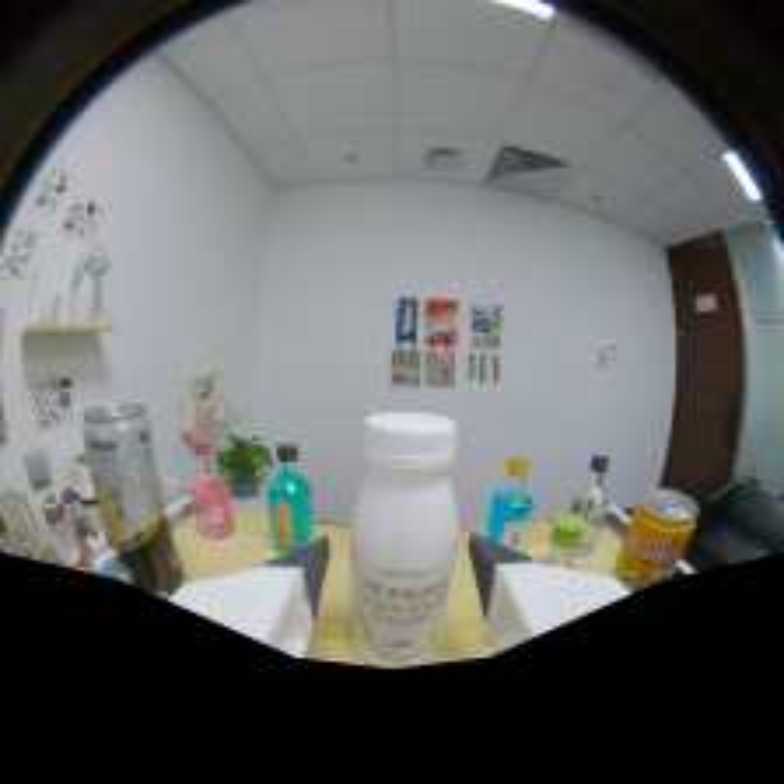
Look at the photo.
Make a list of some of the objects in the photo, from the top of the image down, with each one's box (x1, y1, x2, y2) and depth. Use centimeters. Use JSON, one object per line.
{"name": "green potted plant", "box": [217, 434, 273, 497], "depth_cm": 128.3}
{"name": "pink glass bottle", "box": [192, 441, 234, 539], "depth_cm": 23.7}
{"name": "clear glass bottle", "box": [266, 444, 315, 553], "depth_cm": 23.1}
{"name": "small bottle green cap", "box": [276, 444, 298, 462], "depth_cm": 24.0}
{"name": "clear glass bottle", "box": [570, 455, 609, 556], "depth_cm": 21.5}
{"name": "clear glass bottle", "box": [486, 458, 536, 553], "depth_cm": 22.1}
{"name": "clear glass bottle", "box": [539, 514, 588, 567], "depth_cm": 12.1}
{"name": "small bottle green cap", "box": [550, 514, 588, 550], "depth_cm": 12.1}

